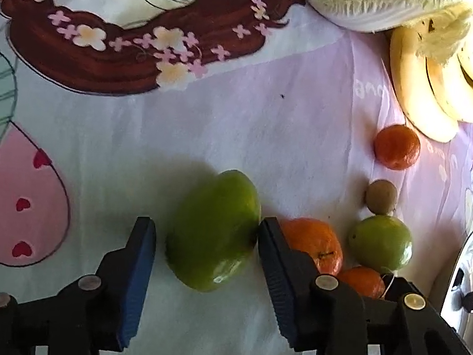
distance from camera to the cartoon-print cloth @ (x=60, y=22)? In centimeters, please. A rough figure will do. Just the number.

13

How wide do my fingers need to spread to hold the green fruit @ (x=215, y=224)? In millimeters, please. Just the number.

34

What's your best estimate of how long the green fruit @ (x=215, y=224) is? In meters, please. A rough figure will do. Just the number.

0.05

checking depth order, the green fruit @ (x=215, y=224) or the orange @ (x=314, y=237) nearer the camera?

green fruit

